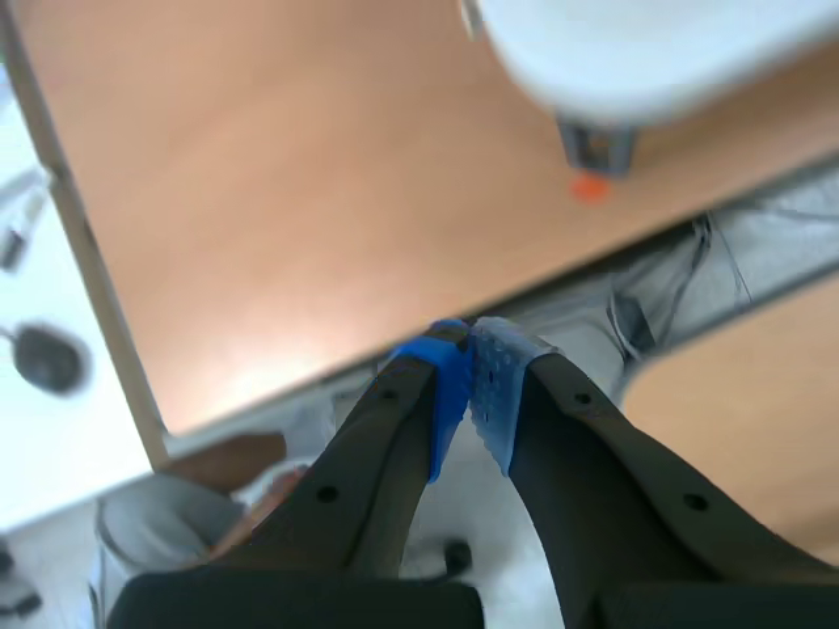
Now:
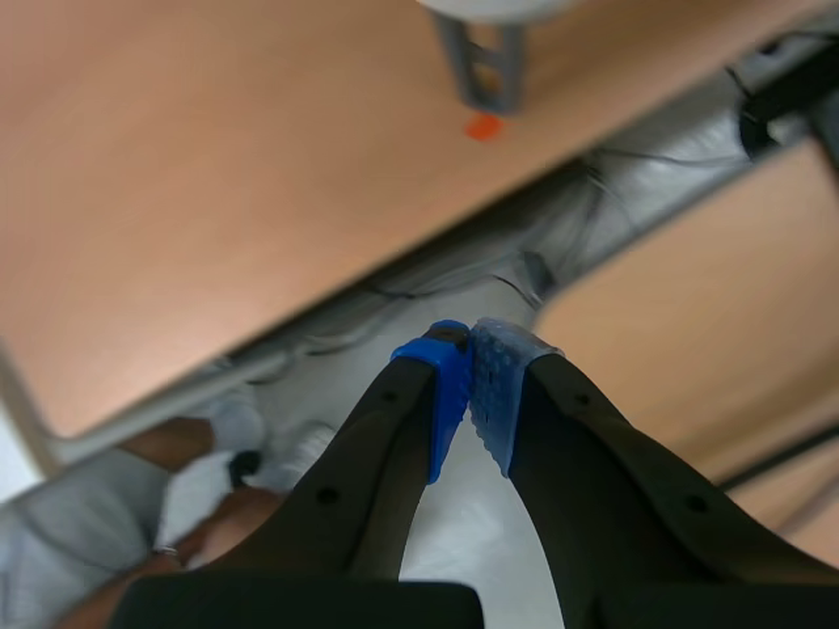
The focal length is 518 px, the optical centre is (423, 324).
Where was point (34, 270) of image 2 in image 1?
[168, 283]
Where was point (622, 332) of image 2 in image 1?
[717, 407]
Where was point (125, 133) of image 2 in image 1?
[258, 170]
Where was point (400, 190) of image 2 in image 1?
[501, 242]
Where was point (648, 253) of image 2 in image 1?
[754, 330]
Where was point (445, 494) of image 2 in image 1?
[511, 535]
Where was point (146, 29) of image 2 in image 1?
[287, 81]
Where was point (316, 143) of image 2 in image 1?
[426, 191]
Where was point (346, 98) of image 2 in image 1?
[459, 152]
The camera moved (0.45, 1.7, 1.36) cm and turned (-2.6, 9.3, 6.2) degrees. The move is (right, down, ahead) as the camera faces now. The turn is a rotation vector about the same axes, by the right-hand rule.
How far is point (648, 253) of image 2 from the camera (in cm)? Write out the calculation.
In image 1: (754, 330)
Lens distortion: small
With the camera's turn undone = (754, 330) rotated by (2.6, -9.3, -6.2) degrees = (644, 278)
Parallax in y = 278 − 253 = 25 px
Pixels from centre = 278 − 324 = -46 px
Depth = (focal length × move down − pixels from centre × move ahead) / parallax = (518 × 1.7 − (-46) × 1.36) / 25 = (880.6 − (-62.56)) / 25 = 943.16 / 25 = 37.7 cm
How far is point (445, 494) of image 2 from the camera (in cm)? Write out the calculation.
In image 1: (511, 535)
Lens distortion: small
With the camera's turn undone = (511, 535) rotated by (2.6, -9.3, -6.2) degrees = (446, 499)
Parallax in y = 499 − 494 = 5 px, too small to triangulate
Depth ≈ 119.4 cm
